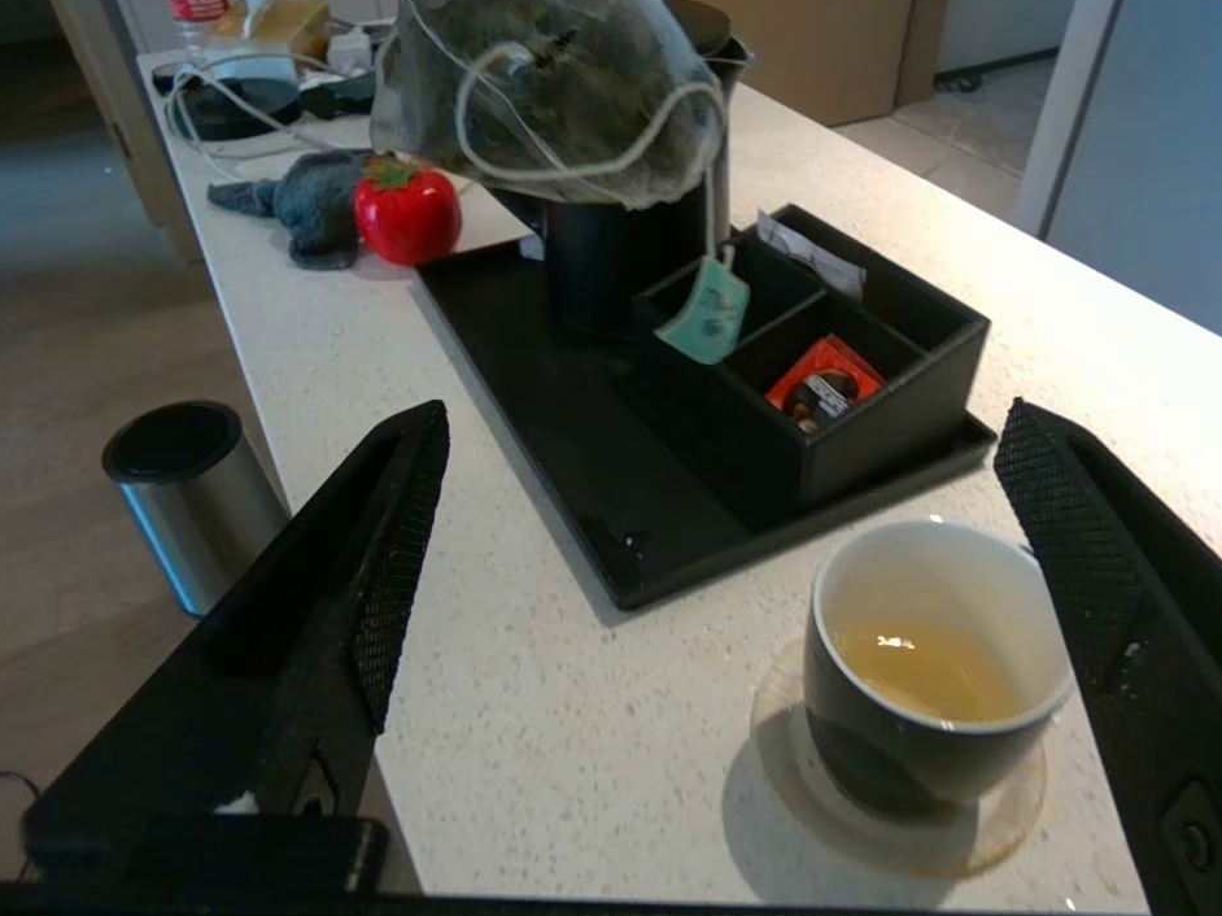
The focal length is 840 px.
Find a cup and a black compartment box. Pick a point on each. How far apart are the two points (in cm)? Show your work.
Cup: pixel (911, 760), depth ≈ 26.8 cm
Black compartment box: pixel (911, 330), depth ≈ 45.9 cm
Gap across the image ≈ 17.8 cm
Depth gap = 45.9 - 26.8 = 19.1 cm
Total distance = √(gap across the image² + depth gap²) = √(17.8² + 19.1²) = 26.1 cm
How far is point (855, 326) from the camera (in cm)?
46.0
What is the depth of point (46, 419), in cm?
193.7
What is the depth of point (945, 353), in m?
0.42
